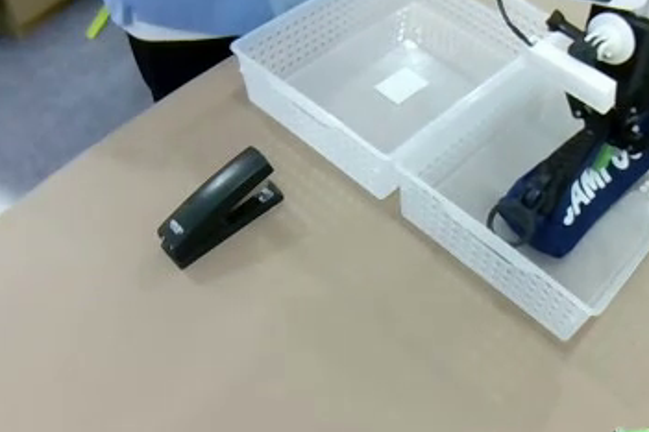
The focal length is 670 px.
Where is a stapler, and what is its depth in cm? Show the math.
Position in the image: (222, 205)
Opposite edges: (162, 249), (272, 167)
Size in pixels = √((272 - 162)² + (249 - 167)²) = 137 px
Actual size ≈ 11.9 cm
Distance from the camera = focal length · actual size / size in pixels = 670 · 11.9 / 137 = 58.2 cm
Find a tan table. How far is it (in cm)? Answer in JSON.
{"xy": [337, 414], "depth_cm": 52.0}
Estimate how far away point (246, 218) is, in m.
0.600
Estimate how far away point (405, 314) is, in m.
0.570
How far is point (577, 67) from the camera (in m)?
0.444
